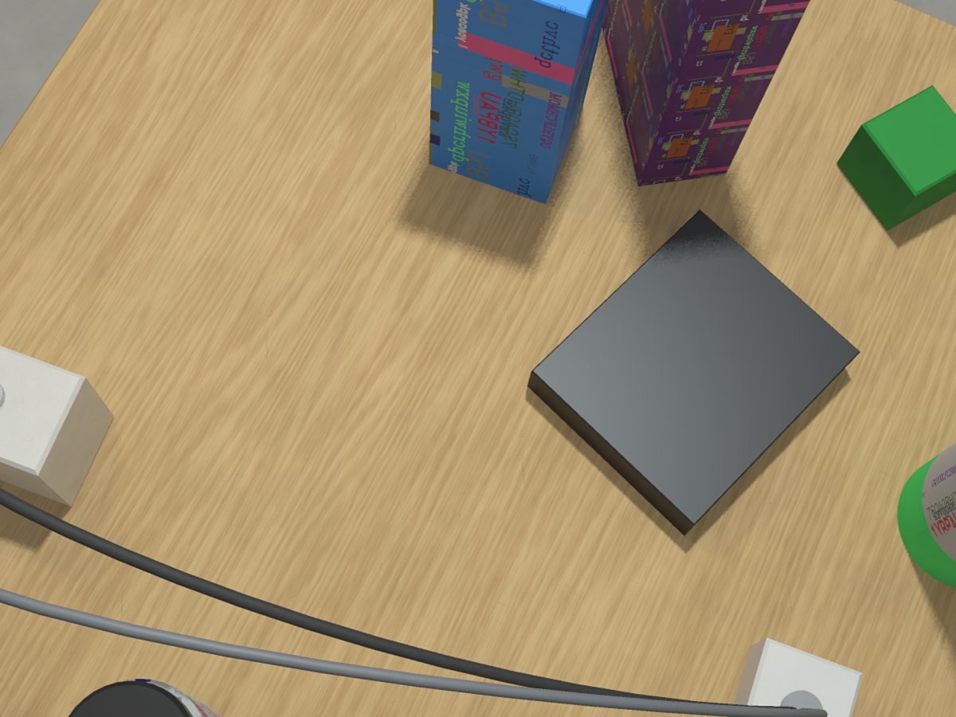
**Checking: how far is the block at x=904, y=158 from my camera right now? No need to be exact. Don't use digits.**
Seventy-eight centimetres.

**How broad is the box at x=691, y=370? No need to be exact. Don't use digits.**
Fourteen centimetres.

